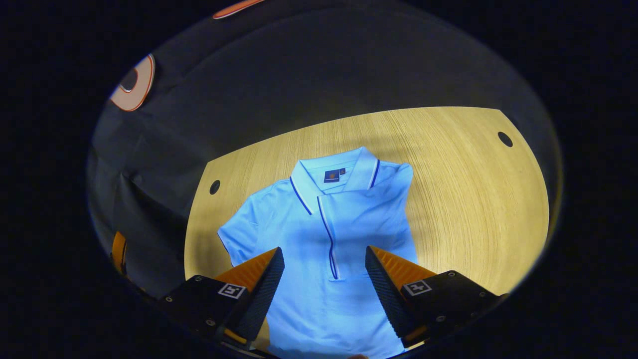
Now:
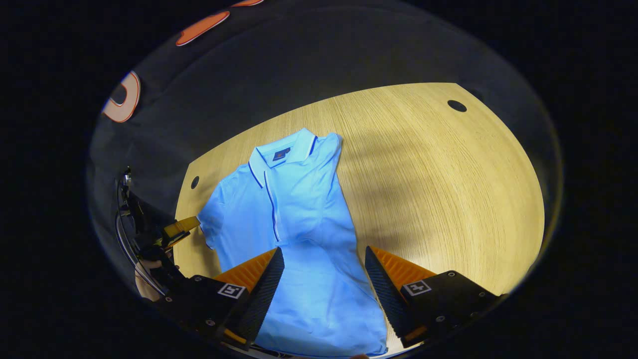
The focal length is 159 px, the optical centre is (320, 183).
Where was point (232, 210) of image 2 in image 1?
[269, 234]
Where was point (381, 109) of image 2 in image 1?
[441, 135]
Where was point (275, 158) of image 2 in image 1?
[327, 180]
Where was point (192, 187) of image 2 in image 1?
[211, 192]
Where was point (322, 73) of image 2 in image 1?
[384, 81]
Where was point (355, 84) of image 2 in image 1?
[413, 99]
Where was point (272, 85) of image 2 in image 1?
[325, 86]
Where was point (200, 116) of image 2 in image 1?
[228, 112]
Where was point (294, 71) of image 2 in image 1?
[356, 74]
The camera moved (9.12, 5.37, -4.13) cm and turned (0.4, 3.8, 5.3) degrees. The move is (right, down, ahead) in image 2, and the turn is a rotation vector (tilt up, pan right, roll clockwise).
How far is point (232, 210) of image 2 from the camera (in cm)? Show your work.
Match in image 1: (269, 234)
Lens distortion: too large to triangulate
Estimated depth ~ 31.3 cm
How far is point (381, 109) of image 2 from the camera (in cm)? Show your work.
Match in image 1: (441, 135)
Lens distortion: too large to triangulate
Estimated depth ~ 31.1 cm
